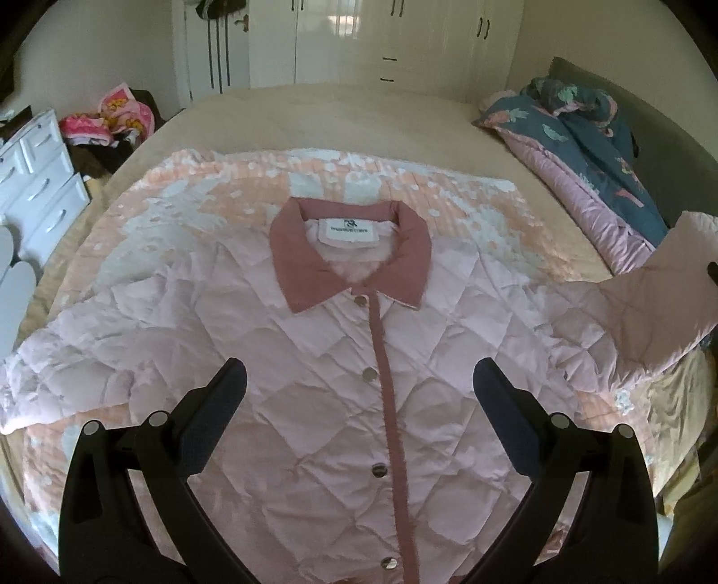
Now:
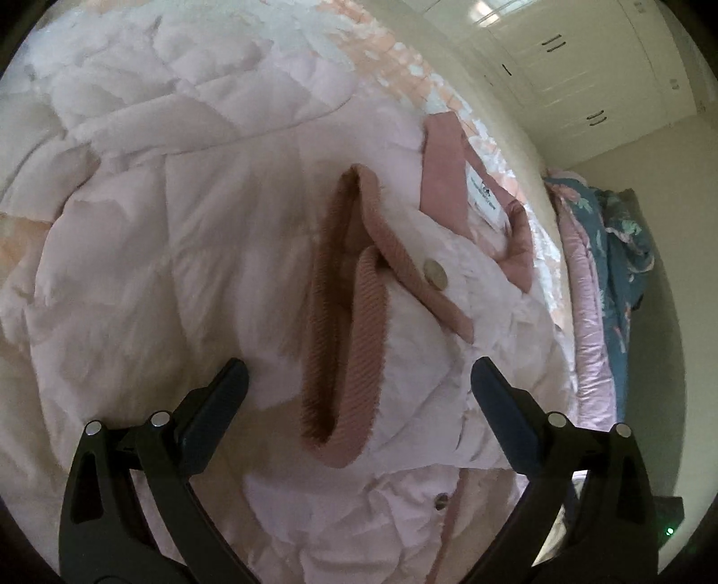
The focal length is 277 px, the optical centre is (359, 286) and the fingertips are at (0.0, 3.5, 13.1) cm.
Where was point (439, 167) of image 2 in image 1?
[285, 256]
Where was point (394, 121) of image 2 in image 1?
[244, 253]
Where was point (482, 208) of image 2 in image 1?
[355, 240]
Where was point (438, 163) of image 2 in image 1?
[283, 254]
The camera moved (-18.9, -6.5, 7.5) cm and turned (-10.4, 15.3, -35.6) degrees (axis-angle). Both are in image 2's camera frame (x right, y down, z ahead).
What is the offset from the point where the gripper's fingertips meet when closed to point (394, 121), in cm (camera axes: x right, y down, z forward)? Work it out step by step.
In image 1: (244, 253)
Lens distortion: too large to triangulate
Depth ≈ 20.9 cm
Right of the camera ≈ 3.1 cm
Down from the camera ≈ -14.3 cm
Offset = (right, down, depth) - fingertips = (3.1, -14.3, 20.9) - (0.0, 3.5, 13.1) = (3.1, -17.8, 7.8) cm
If I closed now, would that point be between the fingertips? no
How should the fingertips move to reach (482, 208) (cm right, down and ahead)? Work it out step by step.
In image 1: (355, 240)
Lens distortion: too large to triangulate
Depth ≈ 29.0 cm
Right of the camera ≈ 14.3 cm
Down from the camera ≈ -9.0 cm
Offset = (right, down, depth) - fingertips = (14.3, -9.0, 29.0) - (0.0, 3.5, 13.1) = (14.3, -12.5, 15.9) cm
If I closed now, would that point be between the fingertips? no
